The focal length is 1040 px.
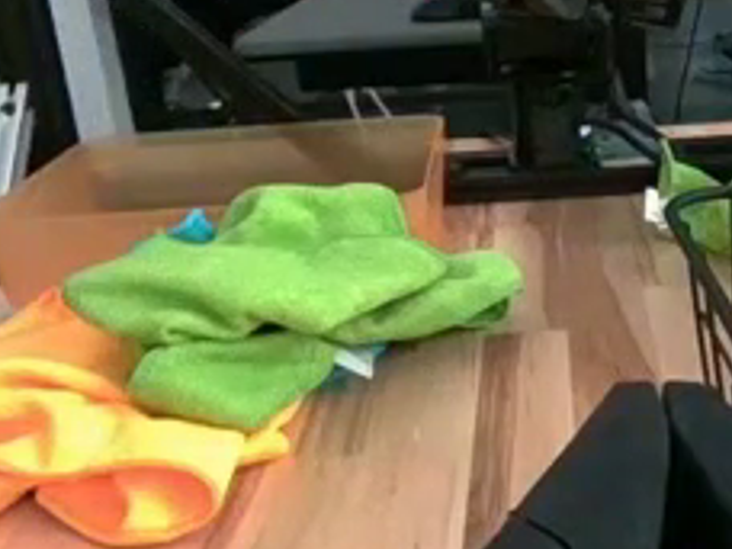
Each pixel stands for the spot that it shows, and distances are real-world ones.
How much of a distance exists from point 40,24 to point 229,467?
450mm

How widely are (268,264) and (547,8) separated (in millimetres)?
199

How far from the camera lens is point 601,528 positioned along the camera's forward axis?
7.1cm

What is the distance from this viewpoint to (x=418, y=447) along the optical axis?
1.511 ft

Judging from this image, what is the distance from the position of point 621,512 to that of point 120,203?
0.734m

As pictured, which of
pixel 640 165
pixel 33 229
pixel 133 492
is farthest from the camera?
pixel 640 165

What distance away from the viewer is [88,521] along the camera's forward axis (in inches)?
17.02

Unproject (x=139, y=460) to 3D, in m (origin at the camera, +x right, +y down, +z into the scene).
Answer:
(-0.084, 0.072, 0.431)

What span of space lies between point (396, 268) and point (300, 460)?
0.336ft

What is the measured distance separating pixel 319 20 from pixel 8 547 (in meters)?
0.891

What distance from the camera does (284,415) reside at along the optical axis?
487mm

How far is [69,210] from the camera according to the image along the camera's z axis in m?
0.729

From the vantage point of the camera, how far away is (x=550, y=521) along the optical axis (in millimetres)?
73

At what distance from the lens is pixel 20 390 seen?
1.560 ft

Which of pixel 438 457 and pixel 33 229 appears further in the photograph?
pixel 33 229

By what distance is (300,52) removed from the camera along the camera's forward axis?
1.139 meters

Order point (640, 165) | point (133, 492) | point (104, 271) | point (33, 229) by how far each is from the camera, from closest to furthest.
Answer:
point (133, 492), point (104, 271), point (33, 229), point (640, 165)

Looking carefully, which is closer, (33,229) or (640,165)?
(33,229)

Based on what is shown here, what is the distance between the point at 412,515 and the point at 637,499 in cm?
34.9

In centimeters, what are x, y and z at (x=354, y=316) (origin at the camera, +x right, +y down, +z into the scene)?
(-0.2, 1.8, 47.9)

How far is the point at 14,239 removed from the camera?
2.051 feet

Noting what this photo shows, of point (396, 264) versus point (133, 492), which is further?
point (396, 264)

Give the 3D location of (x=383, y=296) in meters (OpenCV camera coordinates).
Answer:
(0.011, 0.010, 0.493)
